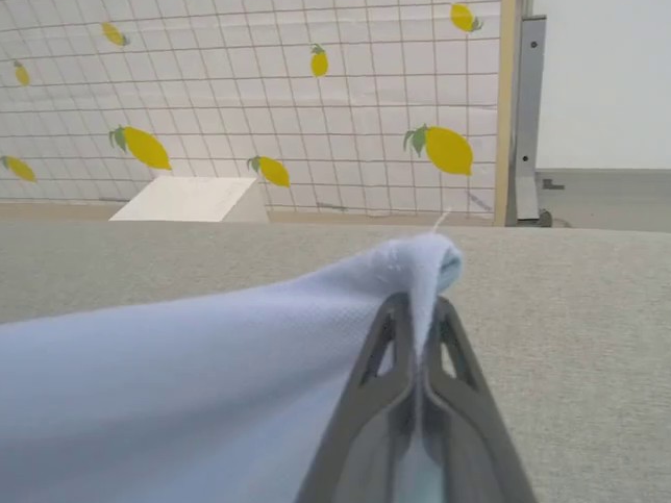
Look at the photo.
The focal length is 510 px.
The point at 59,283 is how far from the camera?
Approximately 424 mm.
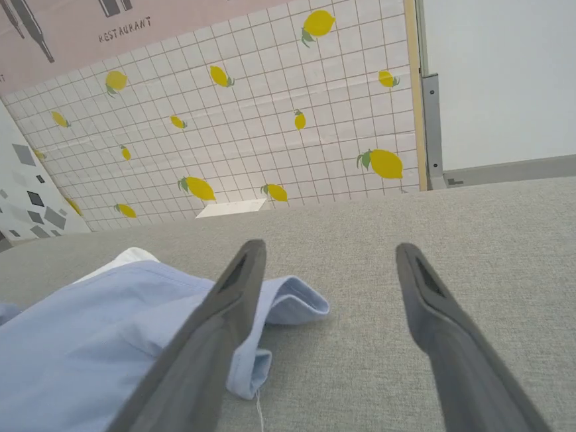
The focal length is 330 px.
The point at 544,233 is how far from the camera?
Approximately 260 mm.
